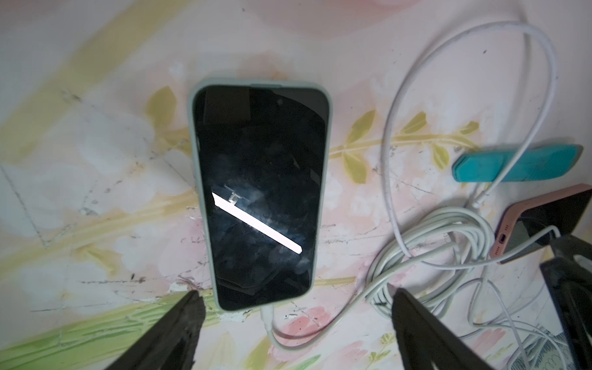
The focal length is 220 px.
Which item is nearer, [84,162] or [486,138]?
[84,162]

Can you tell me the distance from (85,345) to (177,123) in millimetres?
158

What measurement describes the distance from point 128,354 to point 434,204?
0.224 meters

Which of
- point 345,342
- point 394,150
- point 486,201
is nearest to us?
point 394,150

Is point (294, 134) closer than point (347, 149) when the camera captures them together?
Yes

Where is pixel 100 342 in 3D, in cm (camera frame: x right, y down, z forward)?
(-13.4, 10.1, 15.3)

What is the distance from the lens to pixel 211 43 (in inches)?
3.96

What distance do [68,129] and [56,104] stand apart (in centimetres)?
1.0

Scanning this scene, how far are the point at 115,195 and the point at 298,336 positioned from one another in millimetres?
197

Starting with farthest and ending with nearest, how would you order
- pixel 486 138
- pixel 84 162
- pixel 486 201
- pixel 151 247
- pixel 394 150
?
pixel 486 201, pixel 486 138, pixel 394 150, pixel 151 247, pixel 84 162

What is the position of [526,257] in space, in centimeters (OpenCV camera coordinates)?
(33.2, 9.8, 31.5)

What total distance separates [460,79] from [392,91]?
0.185 feet

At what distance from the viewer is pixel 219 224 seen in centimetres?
12.9

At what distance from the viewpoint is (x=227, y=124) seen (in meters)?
0.107

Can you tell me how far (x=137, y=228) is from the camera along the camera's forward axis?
0.127m

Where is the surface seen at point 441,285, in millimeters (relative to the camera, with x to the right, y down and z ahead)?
(165, 107, 249)

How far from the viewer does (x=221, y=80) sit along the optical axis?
0.108 meters

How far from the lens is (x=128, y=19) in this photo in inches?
3.49

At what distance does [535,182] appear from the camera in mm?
237

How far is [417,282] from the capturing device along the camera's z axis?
0.248 m

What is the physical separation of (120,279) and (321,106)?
0.512ft

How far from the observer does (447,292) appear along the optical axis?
24.5 centimetres

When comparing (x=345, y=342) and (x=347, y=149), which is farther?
(x=345, y=342)
